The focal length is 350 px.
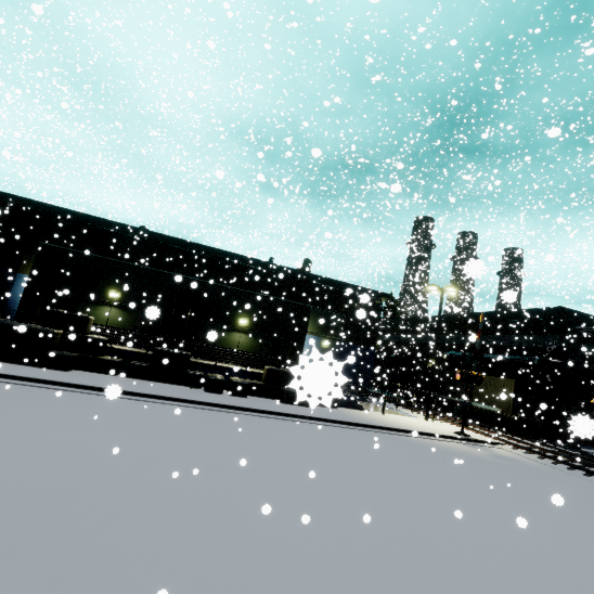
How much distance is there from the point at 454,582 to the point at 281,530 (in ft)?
10.0

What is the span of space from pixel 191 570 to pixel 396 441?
1361 centimetres

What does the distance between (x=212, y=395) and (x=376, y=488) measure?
1118cm

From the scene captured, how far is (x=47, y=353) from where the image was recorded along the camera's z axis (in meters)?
17.3

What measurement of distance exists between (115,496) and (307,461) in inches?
232

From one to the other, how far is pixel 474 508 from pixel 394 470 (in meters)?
2.75

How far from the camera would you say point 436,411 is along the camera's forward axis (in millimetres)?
33140

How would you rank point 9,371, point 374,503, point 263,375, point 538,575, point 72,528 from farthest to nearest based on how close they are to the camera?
point 263,375 > point 9,371 > point 374,503 > point 538,575 > point 72,528

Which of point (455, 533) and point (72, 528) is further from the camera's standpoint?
point (455, 533)

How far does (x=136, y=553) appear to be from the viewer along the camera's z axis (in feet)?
16.9

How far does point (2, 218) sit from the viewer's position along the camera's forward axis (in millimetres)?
27739

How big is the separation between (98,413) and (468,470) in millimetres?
13941

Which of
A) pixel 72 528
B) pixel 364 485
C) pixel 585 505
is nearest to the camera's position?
pixel 72 528

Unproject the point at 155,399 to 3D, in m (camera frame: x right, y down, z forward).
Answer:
(-6.26, 4.58, 15.79)

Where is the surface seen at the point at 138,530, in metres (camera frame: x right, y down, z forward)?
(-2.54, 3.77, 5.74)

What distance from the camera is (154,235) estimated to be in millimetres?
29668

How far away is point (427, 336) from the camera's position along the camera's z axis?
4474 cm

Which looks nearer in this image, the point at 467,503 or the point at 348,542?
the point at 348,542

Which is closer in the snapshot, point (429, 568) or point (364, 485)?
point (429, 568)

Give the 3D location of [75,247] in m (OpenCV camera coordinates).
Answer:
(-17.75, -3.93, 28.63)

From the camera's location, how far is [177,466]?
8.69m

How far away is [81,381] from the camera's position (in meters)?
15.9

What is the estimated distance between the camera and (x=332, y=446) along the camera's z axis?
13526mm
